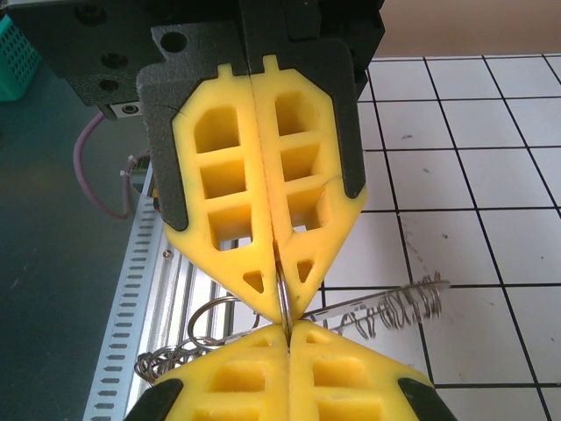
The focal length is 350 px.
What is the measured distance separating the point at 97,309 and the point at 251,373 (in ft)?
1.229

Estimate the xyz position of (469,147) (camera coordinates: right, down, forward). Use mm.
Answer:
(267, -93, 484)

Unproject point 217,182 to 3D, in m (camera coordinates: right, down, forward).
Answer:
(-0.016, -0.008, 0.089)

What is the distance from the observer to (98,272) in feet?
1.325

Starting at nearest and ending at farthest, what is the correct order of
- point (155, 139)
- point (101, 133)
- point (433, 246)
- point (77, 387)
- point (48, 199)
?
1. point (155, 139)
2. point (77, 387)
3. point (433, 246)
4. point (48, 199)
5. point (101, 133)

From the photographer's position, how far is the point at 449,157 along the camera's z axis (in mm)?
476

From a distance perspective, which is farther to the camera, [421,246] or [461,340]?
[421,246]

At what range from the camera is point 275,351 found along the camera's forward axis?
7.4cm

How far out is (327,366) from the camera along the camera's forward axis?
2.77 inches

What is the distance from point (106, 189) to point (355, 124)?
455 mm

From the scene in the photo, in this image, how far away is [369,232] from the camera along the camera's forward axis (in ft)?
1.377

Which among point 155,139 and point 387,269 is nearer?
point 155,139

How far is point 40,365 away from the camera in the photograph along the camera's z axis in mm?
353

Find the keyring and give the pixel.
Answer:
[283, 303]

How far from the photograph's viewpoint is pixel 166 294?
388 millimetres

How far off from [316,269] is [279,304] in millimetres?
13

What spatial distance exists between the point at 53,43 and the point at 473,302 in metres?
0.416

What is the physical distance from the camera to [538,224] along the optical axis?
418 mm

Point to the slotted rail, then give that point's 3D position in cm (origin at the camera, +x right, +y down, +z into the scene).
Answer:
(124, 307), at (-17.3, 10.3, 38.2)
